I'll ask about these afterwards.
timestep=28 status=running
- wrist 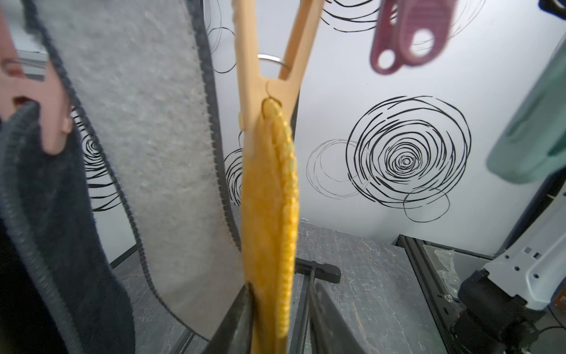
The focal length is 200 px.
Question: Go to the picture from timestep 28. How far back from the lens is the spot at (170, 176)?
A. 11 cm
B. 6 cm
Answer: A

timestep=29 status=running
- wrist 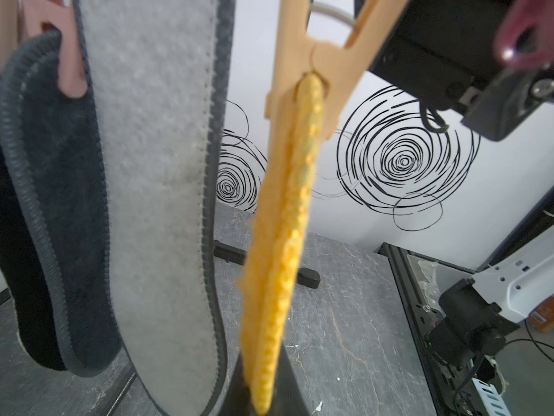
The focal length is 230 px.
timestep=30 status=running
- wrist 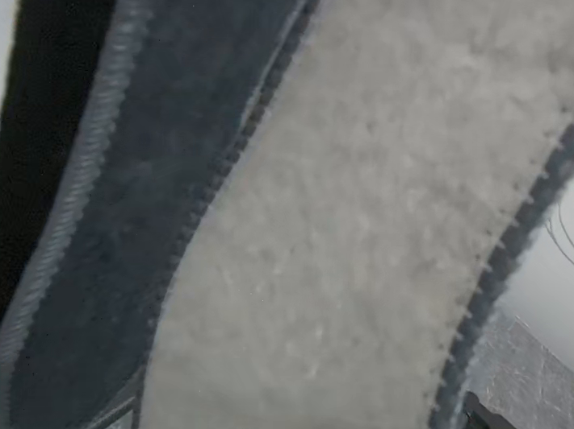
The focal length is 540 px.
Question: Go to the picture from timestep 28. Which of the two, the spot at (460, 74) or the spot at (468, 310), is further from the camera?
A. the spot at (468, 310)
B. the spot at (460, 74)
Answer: B

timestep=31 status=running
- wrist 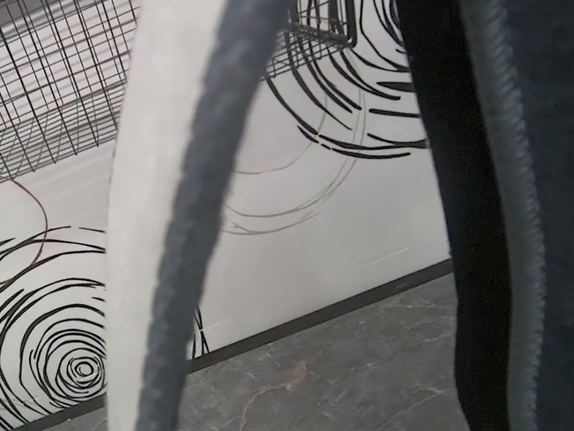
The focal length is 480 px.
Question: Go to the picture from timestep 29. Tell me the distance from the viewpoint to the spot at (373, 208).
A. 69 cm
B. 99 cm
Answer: A

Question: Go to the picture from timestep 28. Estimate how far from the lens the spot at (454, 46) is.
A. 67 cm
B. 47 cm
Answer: B

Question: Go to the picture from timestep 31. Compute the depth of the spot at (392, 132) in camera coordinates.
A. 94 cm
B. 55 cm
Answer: B

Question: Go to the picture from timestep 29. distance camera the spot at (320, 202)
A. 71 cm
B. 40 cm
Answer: A

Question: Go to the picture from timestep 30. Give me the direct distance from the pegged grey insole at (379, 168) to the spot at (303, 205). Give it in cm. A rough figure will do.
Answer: 2 cm

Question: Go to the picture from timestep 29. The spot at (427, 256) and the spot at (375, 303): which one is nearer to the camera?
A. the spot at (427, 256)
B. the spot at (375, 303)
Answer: B

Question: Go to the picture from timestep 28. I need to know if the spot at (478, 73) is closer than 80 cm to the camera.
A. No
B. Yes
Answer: B

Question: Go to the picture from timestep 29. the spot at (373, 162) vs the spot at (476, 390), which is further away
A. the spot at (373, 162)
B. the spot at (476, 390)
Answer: A

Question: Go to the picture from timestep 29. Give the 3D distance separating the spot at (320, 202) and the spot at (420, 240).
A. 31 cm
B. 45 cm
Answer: A

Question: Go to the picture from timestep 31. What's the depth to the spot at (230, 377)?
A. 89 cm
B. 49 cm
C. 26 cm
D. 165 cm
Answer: B

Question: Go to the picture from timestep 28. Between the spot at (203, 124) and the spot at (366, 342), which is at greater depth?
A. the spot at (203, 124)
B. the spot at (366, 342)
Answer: B

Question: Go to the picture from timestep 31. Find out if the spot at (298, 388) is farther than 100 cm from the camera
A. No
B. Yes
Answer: A

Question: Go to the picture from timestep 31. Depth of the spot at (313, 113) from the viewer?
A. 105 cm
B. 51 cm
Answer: B

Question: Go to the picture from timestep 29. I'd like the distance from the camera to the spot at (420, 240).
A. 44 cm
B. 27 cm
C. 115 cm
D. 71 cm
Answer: D

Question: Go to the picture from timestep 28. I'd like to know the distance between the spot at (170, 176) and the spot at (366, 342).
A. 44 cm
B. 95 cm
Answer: A

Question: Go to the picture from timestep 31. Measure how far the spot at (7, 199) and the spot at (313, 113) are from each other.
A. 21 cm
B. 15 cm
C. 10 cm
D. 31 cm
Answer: D

